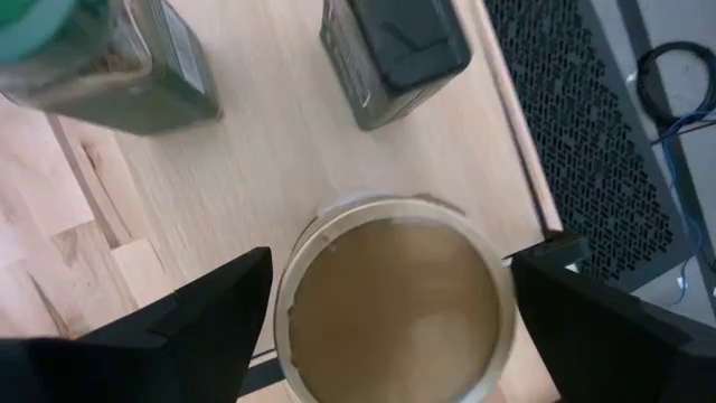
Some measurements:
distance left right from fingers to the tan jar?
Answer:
0.1 inches left
